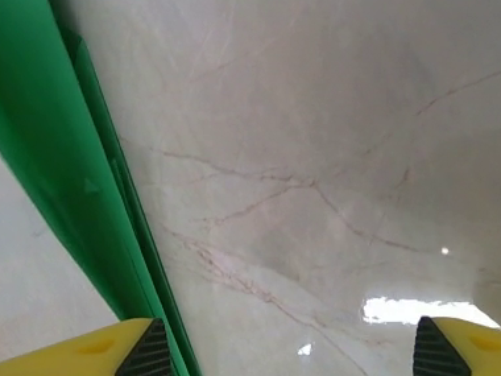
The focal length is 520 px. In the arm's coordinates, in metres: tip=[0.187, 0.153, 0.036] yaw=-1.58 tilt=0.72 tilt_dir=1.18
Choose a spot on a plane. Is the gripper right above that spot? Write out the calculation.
Plane: pixel (32, 127)
Spot straight below the gripper: (374, 284)
Error right in the picture ≈ -0.135 m
Error up in the picture ≈ 0.023 m
Picture right, in the arm's axes = (cos(yaw), sin(yaw)) = (cos(-1.58), sin(-1.58)) = (-0.009, -1.000)
Picture up, in the arm's axes = (-sin(yaw), cos(yaw)) = (1.000, -0.009)
Move = error right * picture right + error up * picture up = -0.135 * (-0.009, -1.000) + 0.023 * (1.000, -0.009) = (0.024, 0.135) m
Goal = tip + move = (0.187, 0.153) + (0.024, 0.135) = (0.211, 0.288) m
Length of the move = sqrt(0.024^2 + 0.135^2) = 0.137 m
Lined up (within 0.02 m)? 0.137 >= 0.02, so no
